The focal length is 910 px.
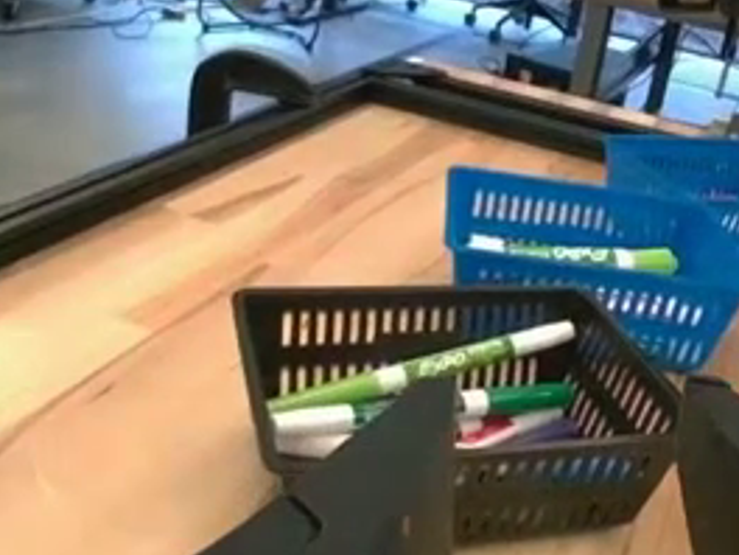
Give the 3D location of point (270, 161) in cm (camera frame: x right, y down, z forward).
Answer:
(-6.7, -8.1, 64.8)

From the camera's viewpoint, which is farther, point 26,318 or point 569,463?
point 26,318

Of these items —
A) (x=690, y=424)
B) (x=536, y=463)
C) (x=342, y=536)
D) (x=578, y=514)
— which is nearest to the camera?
(x=342, y=536)

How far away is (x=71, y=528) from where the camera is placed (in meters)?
0.318

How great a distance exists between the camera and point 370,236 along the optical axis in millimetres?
554

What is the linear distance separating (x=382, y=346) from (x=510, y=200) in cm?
16.7

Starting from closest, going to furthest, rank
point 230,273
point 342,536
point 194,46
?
1. point 342,536
2. point 230,273
3. point 194,46

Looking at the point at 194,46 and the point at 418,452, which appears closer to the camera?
the point at 418,452

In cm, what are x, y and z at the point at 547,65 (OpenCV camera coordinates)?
(54.4, -64.4, 271.7)

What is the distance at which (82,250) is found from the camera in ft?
1.629

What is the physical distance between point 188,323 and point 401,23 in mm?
4621

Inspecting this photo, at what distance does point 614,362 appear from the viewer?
1.184ft

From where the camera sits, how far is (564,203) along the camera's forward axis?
1.673 ft

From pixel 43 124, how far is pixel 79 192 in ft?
9.209

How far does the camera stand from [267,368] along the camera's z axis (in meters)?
0.366

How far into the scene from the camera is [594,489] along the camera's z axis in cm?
31.8

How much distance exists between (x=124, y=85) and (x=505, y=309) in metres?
3.462

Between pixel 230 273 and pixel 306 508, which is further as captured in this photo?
pixel 230 273

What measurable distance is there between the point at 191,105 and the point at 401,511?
2.286 feet

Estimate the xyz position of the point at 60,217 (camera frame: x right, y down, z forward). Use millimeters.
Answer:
(-162, -32, 507)

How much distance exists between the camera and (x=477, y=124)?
0.771m

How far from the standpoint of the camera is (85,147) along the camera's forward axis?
3.016 m

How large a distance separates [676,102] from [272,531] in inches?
130.68
